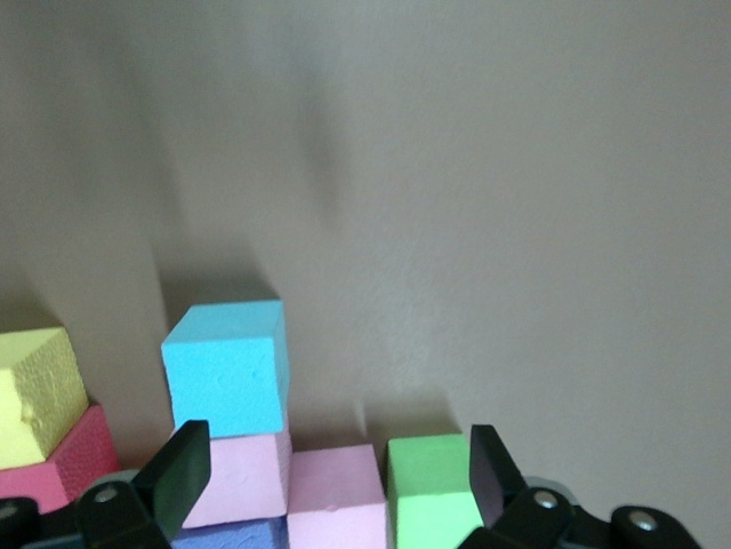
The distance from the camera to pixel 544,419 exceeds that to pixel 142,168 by eighty-four millimetres.
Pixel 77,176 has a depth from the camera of two hundred fifty-six millimetres.
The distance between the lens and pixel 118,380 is two hundred ninety-three millimetres.
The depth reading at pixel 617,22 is two hundred sixty-eight millimetres.
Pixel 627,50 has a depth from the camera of two hundred seventy-three millimetres.
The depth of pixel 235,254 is two hundred eighty millimetres.
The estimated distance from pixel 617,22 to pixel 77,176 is three hundred thirty-six millimetres.
